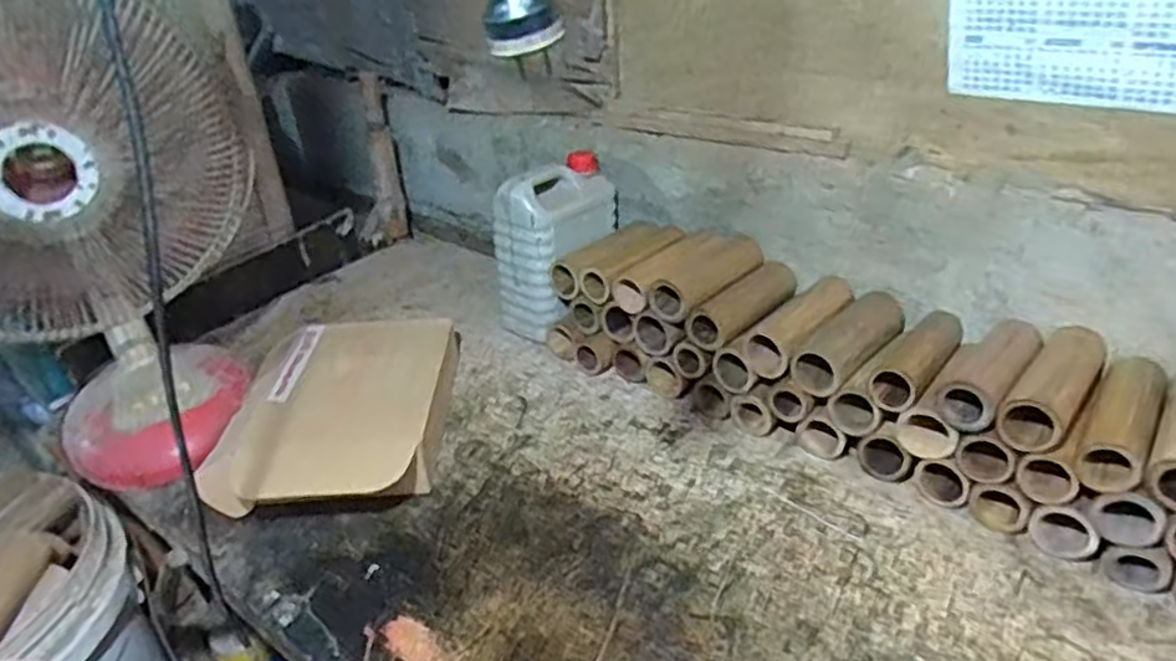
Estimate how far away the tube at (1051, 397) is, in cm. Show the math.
Edge pixels: (1087, 328), (1014, 449)
Actual size ≈ 14.0 cm
Apparent size = √((1087 − 1014)² + (449 − 328)²) = 141 px
Focal length ≈ 780 px
Distance from the camera = focal length × actual size / apparent size = 780 × 14.0 / 141 = 77.4 cm
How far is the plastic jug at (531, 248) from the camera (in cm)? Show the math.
Edge pixels: (595, 157), (500, 314)
Actual size ≈ 26.5 cm
Apparent size = √((595 − 500)² + (314 − 157)²) = 184 px
Distance from the camera = focal length × actual size / apparent size = 780 × 26.5 / 184 = 112.3 cm
